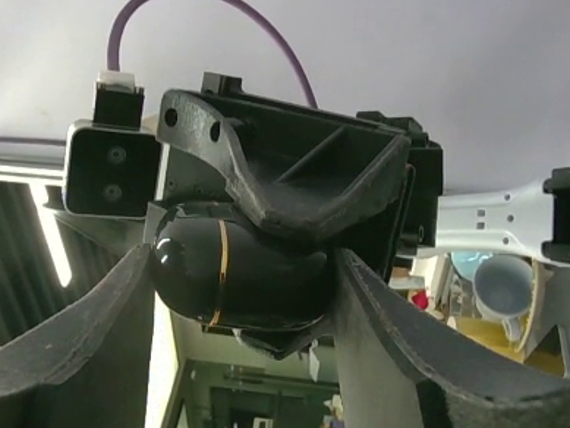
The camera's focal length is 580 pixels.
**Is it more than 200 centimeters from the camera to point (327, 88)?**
no

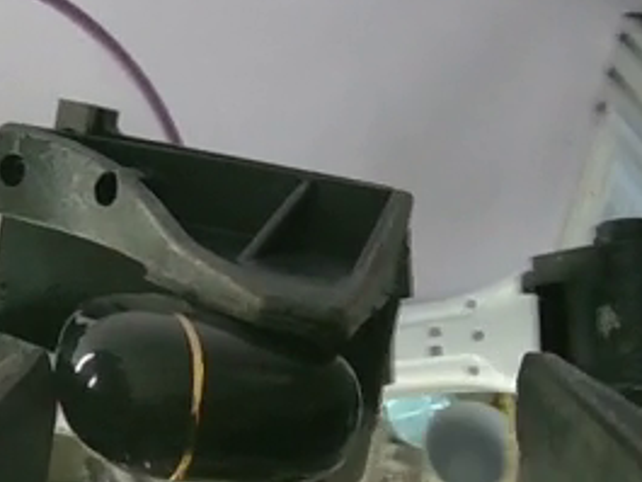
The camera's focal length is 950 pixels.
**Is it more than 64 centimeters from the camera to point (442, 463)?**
yes

